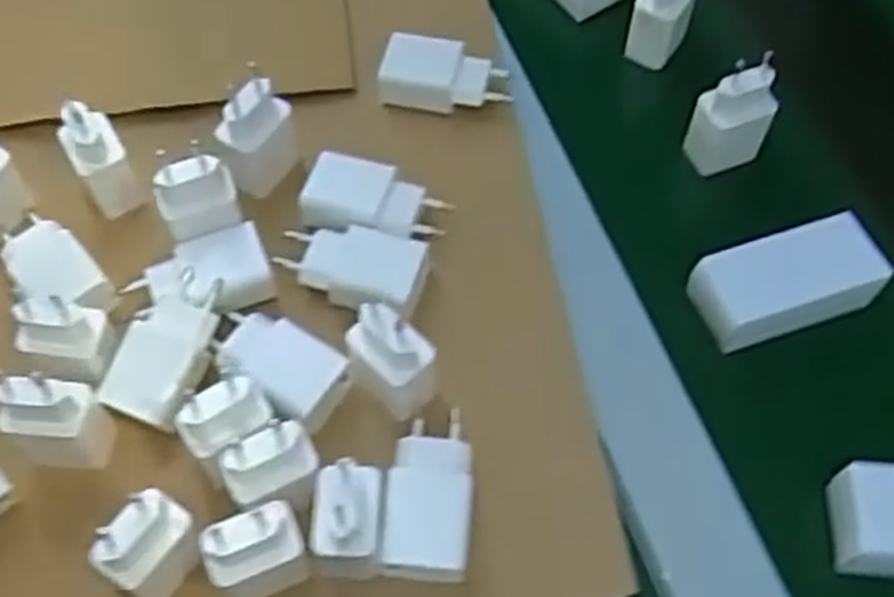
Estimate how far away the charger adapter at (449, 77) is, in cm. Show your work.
Endpoints: (377, 71), (506, 90)
Physical size ≈ 7.8 cm
Size in pixels = √((506 - 377)² + (90 - 71)²) = 130 px
Focal length ≈ 980 px
Depth = focal length × physical size / size in pixels = 980 × 7.8 / 130 = 58.8 cm
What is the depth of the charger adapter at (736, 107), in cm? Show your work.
Endpoints: (770, 54), (702, 177)
Physical size ≈ 8.0 cm
Size in pixels = √((770 - 702)² + (177 - 54)²) = 141 px
Depth = focal length × physical size / size in pixels = 980 × 8.0 / 141 = 55.6 cm
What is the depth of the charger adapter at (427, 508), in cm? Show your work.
Endpoints: (456, 414), (441, 581)
Physical size ≈ 7.9 cm
Size in pixels = √((456 - 441)² + (581 - 414)²) = 168 px
Depth = focal length × physical size / size in pixels = 980 × 7.9 / 168 = 46.1 cm
